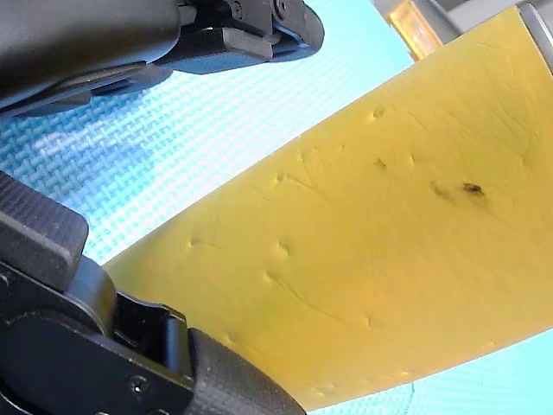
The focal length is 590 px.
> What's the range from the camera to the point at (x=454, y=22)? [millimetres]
Around 2090 millimetres
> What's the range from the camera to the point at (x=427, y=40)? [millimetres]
Around 1623 millimetres
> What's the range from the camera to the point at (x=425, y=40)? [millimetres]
Around 1598 millimetres
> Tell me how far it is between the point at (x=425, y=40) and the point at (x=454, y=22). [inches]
Around 25.7 inches
